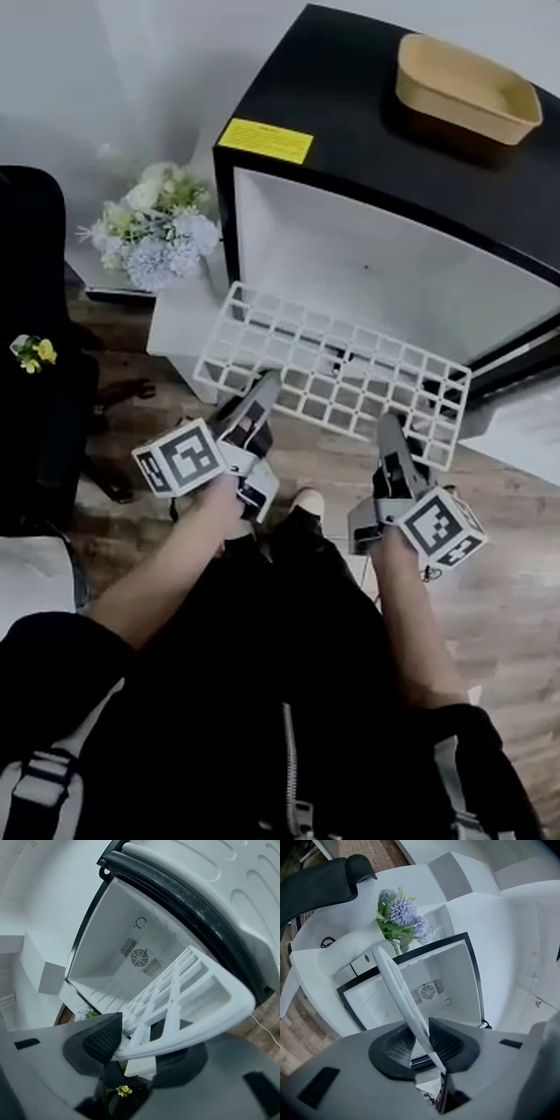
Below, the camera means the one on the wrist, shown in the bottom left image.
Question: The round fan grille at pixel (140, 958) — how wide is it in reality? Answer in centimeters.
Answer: Roughly 7.8 cm.

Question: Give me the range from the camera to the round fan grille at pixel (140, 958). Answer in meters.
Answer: Looks like 0.427 m.

